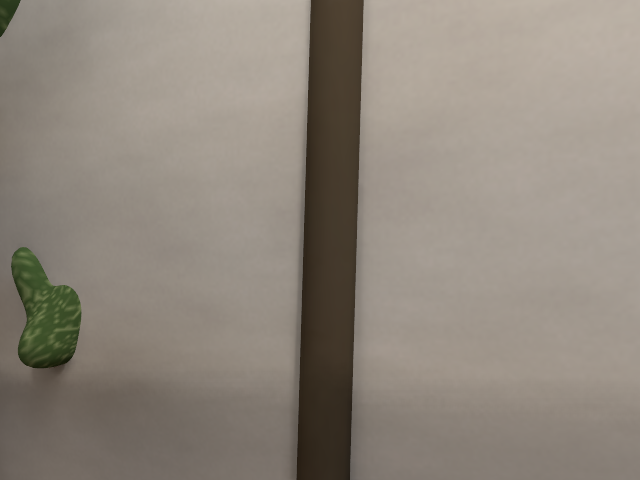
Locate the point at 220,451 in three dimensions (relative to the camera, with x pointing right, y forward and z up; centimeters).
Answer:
(-12.3, 31.3, -26.1)

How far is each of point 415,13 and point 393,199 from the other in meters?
0.17

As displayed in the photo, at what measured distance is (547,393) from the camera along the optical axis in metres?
0.23

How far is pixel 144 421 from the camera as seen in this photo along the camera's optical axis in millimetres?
336

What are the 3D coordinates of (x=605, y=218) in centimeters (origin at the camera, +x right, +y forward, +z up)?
(24.4, 21.7, 1.8)

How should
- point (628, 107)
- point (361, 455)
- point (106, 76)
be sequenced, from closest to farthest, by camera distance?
point (628, 107)
point (361, 455)
point (106, 76)

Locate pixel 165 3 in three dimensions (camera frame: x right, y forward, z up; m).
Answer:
(-0.179, 0.295, 0.274)

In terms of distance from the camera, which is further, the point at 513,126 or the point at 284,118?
the point at 284,118

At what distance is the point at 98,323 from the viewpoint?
34.3 cm

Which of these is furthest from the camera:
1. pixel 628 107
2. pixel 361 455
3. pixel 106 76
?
pixel 106 76

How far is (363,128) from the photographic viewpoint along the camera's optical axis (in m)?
0.26

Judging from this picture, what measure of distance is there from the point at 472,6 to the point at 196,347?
456 mm

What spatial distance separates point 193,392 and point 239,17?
0.44m

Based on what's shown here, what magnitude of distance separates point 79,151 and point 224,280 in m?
0.26

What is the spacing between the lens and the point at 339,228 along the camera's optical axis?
252mm

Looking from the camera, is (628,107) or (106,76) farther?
(106,76)

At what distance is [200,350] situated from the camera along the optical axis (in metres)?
0.31

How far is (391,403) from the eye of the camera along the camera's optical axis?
265 millimetres

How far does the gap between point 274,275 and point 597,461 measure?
13.57 inches

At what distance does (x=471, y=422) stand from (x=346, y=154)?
290 mm

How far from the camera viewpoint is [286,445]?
0.963 ft

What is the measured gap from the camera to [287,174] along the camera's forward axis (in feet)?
0.90
